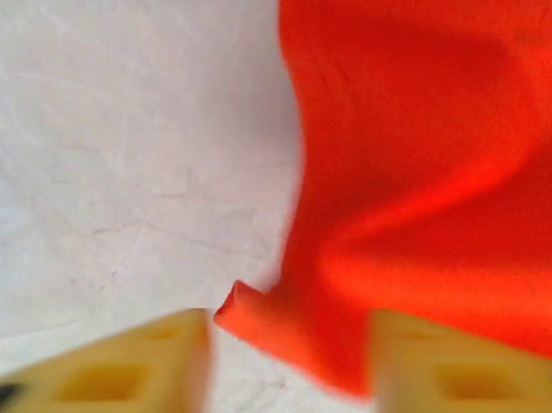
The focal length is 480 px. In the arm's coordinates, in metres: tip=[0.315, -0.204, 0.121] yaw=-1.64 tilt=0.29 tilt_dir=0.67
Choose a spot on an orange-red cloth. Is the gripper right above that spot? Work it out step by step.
Orange-red cloth: pixel (481, 12)
Spot straight below the gripper: (336, 188)
Offset right in the image ≈ 0.047 m
Offset up in the image ≈ 0.063 m
Image right, in the arm's axes = (cos(yaw), sin(yaw)) = (cos(-1.64), sin(-1.64)) = (-0.069, -0.998)
Image up, in the arm's axes = (-sin(yaw), cos(yaw)) = (0.998, -0.069)
Move = offset right × image right + offset up × image up = 0.047 × (-0.069, -0.998) + 0.063 × (0.998, -0.069) = (0.060, -0.051) m
Target = tip + move = (0.315, -0.204) + (0.060, -0.051) = (0.375, -0.255) m
Length of the move = √(0.060² + (-0.051)²) = 0.079 m
Lined up (within 0.02 m)? 0.079 ≥ 0.02, so no
